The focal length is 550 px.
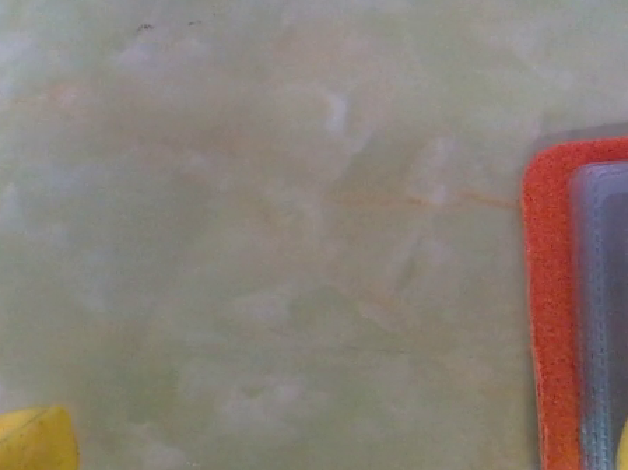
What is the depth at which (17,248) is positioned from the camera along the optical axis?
0.100m

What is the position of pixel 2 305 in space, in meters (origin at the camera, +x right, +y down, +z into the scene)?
(-0.056, 0.013, 0.101)

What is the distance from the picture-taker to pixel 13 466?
7.8 centimetres

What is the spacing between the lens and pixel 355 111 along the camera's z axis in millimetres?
96

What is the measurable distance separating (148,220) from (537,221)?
69mm

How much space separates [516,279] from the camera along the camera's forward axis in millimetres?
97

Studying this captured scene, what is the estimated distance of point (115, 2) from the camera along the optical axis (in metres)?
0.096

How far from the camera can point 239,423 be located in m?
0.101

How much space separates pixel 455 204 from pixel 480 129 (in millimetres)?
14

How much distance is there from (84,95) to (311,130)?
4.0cm

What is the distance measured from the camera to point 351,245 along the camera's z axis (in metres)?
0.098

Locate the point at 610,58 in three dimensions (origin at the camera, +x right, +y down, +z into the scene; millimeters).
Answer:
(52, -31, 93)

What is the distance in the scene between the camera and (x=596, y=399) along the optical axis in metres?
0.096

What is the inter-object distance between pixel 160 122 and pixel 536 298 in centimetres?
7.3

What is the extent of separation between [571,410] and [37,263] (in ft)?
0.326

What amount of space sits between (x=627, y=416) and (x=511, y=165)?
50 mm

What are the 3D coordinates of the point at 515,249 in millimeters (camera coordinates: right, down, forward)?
(36, 3, 96)

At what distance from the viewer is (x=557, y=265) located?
0.312 ft
